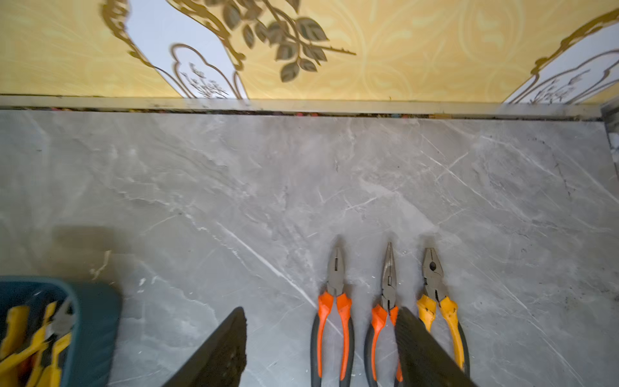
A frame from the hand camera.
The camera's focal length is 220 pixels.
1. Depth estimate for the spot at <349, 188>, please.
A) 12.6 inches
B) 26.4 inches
A
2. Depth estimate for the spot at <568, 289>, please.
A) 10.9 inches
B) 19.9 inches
A
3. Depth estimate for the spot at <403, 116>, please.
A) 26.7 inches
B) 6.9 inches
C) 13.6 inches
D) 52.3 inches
C
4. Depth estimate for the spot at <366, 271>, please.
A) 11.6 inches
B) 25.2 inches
A
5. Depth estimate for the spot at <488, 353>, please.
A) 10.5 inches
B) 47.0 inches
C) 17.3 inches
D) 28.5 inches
A
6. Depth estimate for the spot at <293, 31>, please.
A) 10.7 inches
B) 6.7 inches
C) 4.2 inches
A
